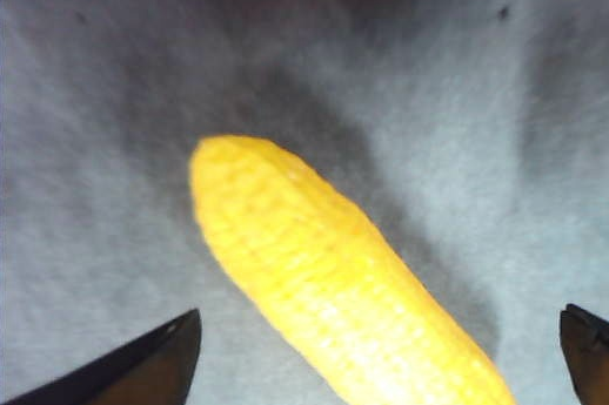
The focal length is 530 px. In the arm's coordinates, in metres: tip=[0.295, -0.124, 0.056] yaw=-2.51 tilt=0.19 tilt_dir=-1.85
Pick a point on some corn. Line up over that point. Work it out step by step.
Corn: pixel (352, 310)
Where the gripper would land: (377, 308)
Offset right in the image ≈ -0.007 m
Offset up in the image ≈ 0.000 m
Image right, in the arm's axes = (cos(yaw), sin(yaw)) = (cos(-2.51), sin(-2.51)) = (-0.807, -0.590)
Image up, in the arm's axes = (-sin(yaw), cos(yaw)) = (0.590, -0.807)
Move = offset right · image right + offset up · image up = -0.007 · (-0.807, -0.590) + 0.000 · (0.590, -0.807) = (0.006, 0.004) m
New position = tip + move = (0.295, -0.124) + (0.006, 0.004) = (0.301, -0.120) m
Length of the move = √(0.006² + 0.004²) = 0.007 m
Lined up before the move (within 0.02 m)? 0.007 < 0.02, so yes
